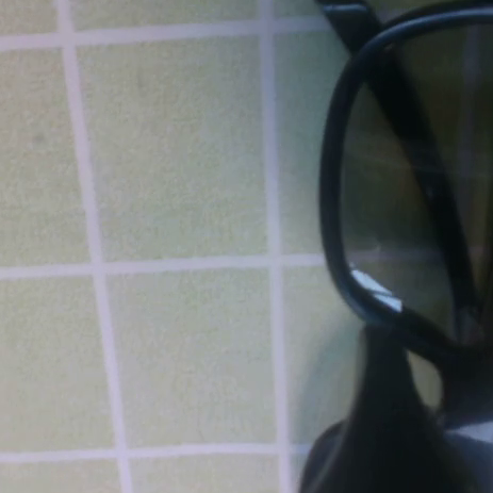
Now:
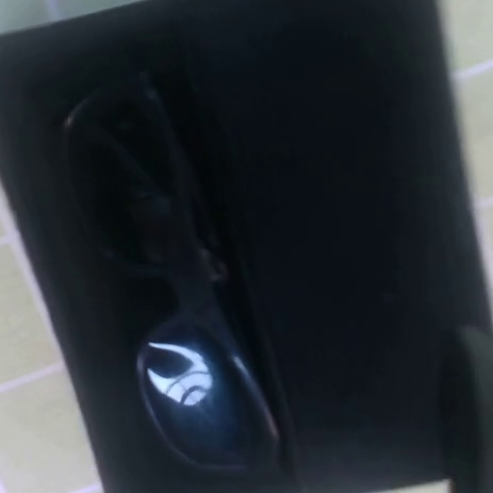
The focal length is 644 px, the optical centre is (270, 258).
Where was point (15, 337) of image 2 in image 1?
out of view
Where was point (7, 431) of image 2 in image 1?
out of view
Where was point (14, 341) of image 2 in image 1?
out of view
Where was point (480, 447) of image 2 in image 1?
on the gripper
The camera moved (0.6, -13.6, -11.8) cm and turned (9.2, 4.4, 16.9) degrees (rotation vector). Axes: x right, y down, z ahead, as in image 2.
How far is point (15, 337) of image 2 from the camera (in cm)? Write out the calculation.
Match in image 1: out of view, so can't triangulate
Estimated depth ≈ 22.3 cm
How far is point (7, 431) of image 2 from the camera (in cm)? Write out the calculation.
Match in image 1: out of view, so can't triangulate
Estimated depth ≈ 22.8 cm
